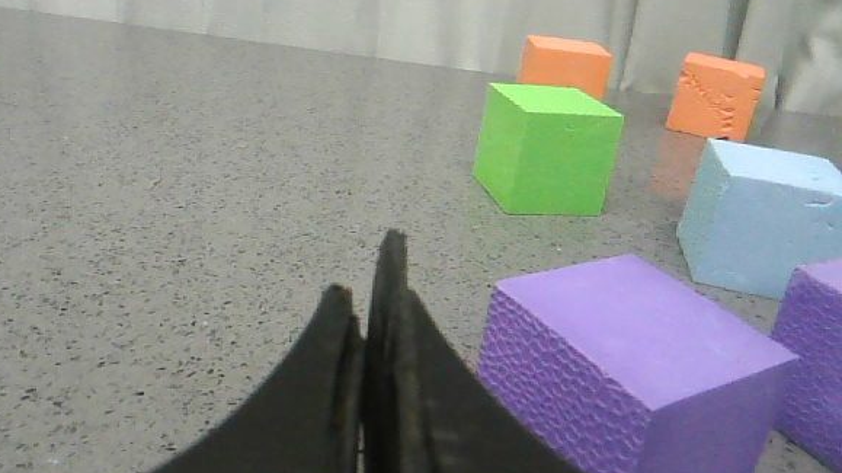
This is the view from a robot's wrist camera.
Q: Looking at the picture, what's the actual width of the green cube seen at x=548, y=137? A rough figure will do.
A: 0.08 meters
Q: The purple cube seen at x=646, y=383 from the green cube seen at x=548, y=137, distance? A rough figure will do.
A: 0.23 meters
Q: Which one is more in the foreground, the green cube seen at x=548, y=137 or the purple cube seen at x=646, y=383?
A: The purple cube
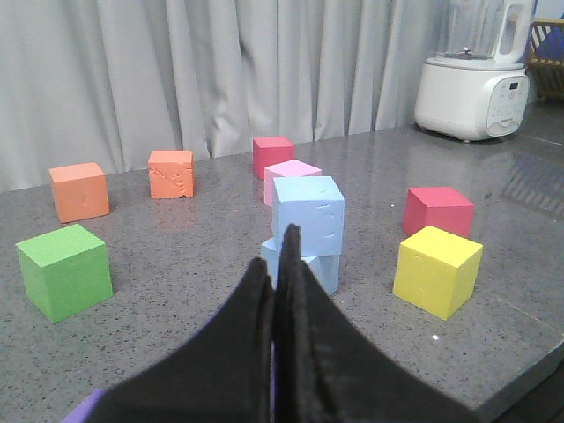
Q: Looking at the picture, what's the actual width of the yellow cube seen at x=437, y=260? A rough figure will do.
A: 0.08 meters
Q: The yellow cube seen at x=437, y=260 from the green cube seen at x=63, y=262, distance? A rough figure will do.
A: 0.35 meters
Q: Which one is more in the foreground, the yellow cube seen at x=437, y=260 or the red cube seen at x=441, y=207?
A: The yellow cube
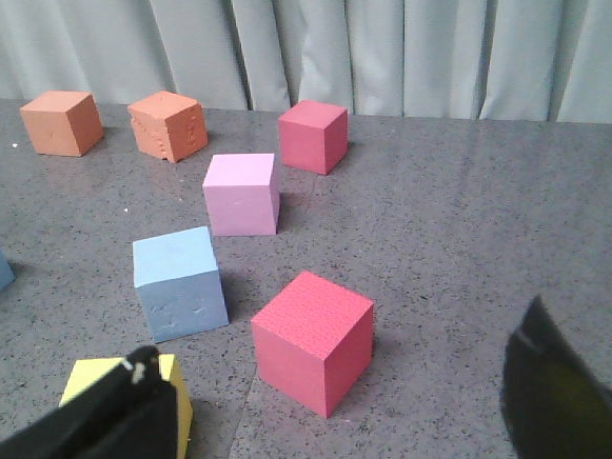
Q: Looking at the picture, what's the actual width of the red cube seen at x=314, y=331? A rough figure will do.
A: 0.09 meters
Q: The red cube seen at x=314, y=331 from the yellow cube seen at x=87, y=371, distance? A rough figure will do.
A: 0.14 meters
